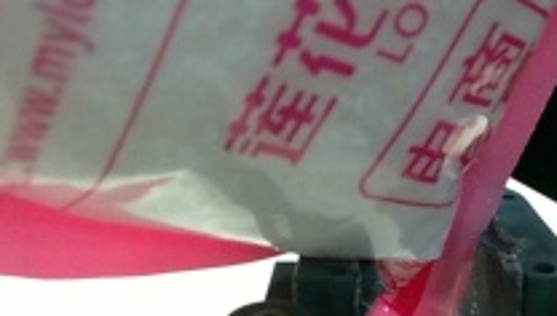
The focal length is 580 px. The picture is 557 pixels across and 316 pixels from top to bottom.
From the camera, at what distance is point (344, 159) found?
2.74 inches

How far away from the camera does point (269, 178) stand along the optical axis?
0.230 feet

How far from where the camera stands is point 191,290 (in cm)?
21.8

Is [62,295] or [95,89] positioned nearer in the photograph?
[95,89]

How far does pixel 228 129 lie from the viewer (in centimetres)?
6.5

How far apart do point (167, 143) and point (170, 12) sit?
0.57 inches

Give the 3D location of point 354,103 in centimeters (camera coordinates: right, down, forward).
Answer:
(0.9, -0.6, 6.6)

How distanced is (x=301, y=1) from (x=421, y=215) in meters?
0.034

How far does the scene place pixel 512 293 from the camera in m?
0.071

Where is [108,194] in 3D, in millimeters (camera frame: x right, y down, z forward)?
(-18, 4, 67)

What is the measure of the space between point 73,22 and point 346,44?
0.026 m

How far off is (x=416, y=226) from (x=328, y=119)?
0.022 meters

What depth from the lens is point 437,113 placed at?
68 mm

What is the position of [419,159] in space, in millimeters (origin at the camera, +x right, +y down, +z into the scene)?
(18, 0, 71)

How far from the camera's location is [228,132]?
0.214 feet

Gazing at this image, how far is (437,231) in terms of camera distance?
0.078m

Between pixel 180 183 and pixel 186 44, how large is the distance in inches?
0.66

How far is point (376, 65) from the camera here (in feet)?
0.208

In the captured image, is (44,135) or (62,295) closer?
(44,135)

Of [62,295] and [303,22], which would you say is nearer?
[303,22]
